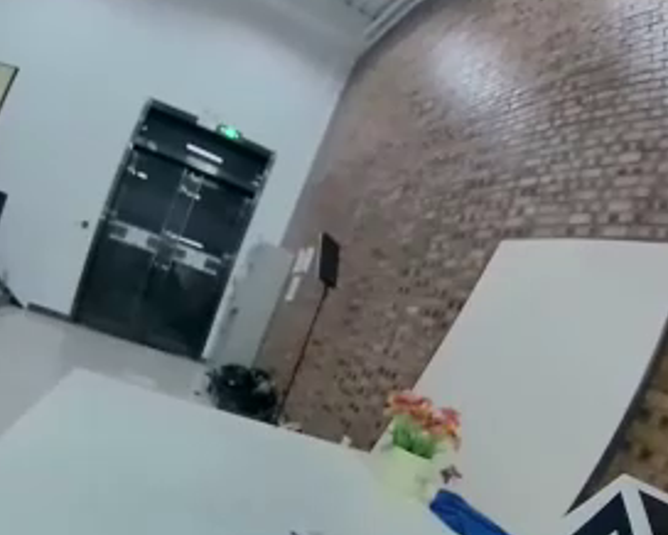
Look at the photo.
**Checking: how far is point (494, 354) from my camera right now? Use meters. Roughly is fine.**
1.5 metres, roughly.

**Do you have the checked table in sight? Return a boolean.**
False

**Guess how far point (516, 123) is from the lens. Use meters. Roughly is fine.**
Estimated at 2.2 metres.

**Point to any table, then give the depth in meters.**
(116, 494), 0.3 metres

